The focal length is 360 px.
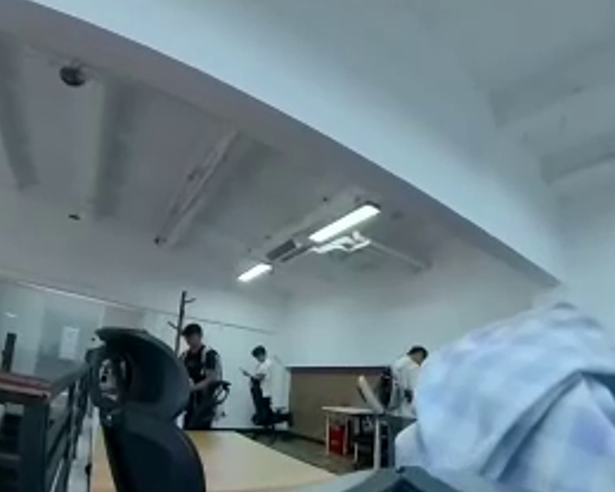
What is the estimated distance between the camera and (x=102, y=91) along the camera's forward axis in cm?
345.4

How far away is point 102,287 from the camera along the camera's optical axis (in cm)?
574.9

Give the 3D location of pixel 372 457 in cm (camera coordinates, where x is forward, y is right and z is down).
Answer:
(387.4, 71.3, 261.8)

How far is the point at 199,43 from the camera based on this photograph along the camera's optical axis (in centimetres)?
137.5

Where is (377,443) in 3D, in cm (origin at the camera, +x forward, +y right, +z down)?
(358.9, 71.7, 223.7)

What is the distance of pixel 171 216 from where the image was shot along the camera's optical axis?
18.382 ft

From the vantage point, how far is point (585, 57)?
2045mm

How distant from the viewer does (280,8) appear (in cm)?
167.0

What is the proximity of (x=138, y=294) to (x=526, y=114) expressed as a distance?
6.008 meters

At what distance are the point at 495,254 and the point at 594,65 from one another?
5.452 ft

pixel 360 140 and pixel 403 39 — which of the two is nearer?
pixel 360 140

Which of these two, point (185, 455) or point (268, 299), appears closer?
point (185, 455)

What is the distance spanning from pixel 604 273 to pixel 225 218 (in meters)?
4.929

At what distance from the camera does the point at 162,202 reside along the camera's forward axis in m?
5.407

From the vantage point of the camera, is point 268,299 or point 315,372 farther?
point 268,299

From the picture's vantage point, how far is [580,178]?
2.777m

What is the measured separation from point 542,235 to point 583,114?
3.606ft

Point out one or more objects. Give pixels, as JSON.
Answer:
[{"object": "checked cloth", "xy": [533, 405]}]
